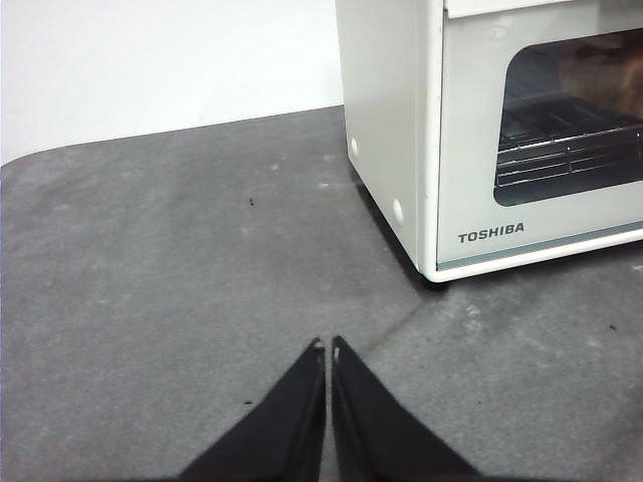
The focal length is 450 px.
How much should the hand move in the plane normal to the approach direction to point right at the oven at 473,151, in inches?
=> Right: 3.0 inches, up: 1.3 inches.
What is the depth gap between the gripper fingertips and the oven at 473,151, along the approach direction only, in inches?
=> 5.0 inches.
